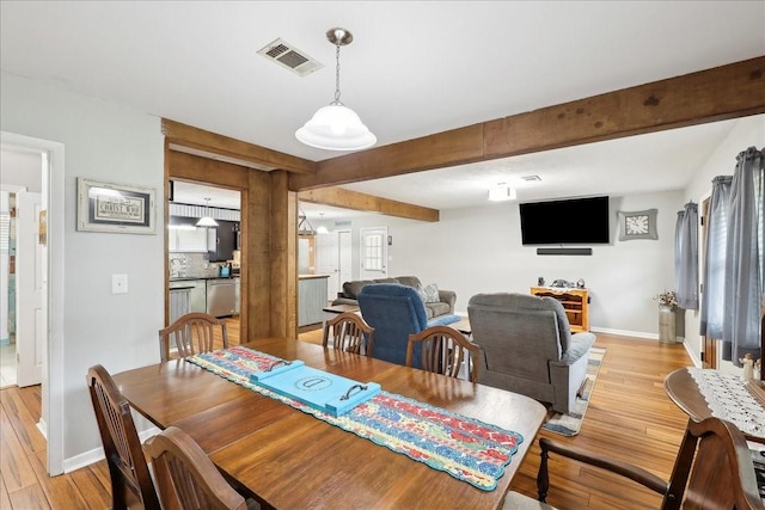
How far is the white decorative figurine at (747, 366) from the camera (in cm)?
179.4
